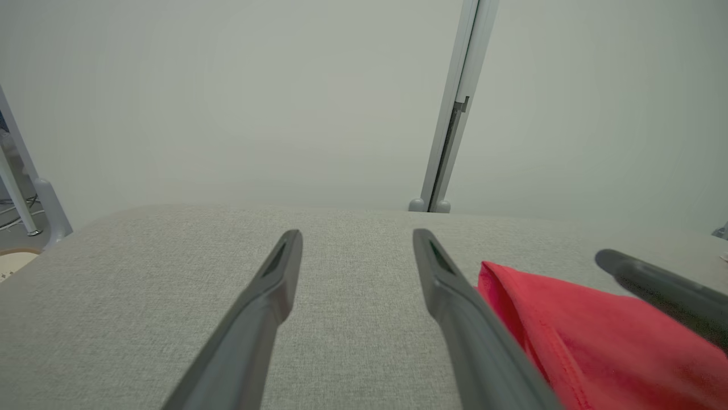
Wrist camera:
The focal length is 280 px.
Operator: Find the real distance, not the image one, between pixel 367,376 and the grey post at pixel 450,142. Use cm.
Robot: The distance from pixel 367,376 to the grey post at pixel 450,142 is 63.5 cm.
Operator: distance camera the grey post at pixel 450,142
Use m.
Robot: The grey post at pixel 450,142 lies at roughly 0.706 m from the camera.
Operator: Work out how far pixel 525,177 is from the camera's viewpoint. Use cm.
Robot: Looking through the camera, pixel 525,177 is about 75.2 cm away.
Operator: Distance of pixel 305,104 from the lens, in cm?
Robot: Pixel 305,104 sits 63.1 cm from the camera.
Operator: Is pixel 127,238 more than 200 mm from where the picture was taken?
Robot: yes
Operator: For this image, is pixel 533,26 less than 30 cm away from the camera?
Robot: no
